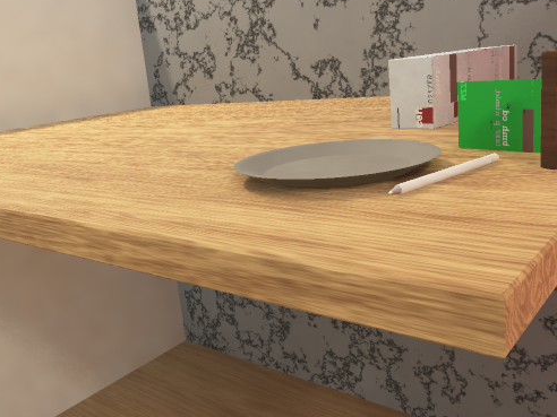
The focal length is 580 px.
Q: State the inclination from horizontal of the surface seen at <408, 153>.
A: 26 deg
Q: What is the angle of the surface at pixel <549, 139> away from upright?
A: 0 deg
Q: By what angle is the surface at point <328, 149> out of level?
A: 26 deg
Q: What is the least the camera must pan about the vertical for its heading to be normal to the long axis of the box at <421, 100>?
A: 46 deg
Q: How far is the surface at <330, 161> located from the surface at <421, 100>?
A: 22.4 centimeters
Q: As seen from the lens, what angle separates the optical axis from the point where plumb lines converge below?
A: 75 deg
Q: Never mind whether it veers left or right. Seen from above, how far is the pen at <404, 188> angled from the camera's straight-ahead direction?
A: 52 deg
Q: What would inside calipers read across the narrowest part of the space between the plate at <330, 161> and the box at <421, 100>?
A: 15.7 centimeters
